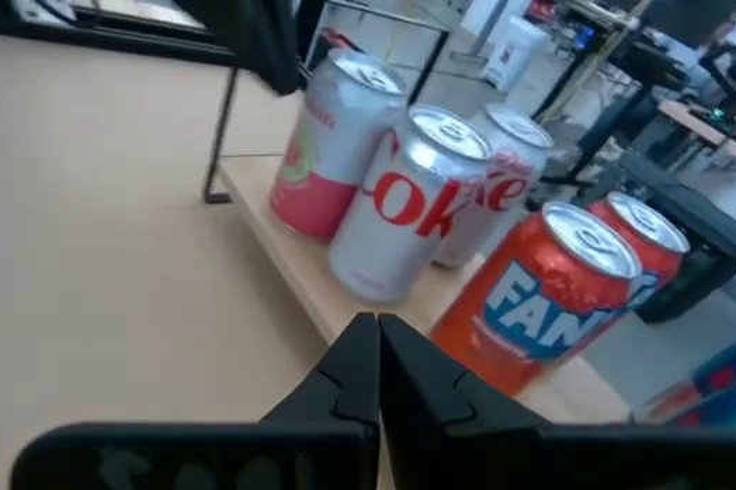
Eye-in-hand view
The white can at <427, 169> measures two inches across.
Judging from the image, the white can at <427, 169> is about five inches long.
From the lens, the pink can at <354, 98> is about eleven inches away.
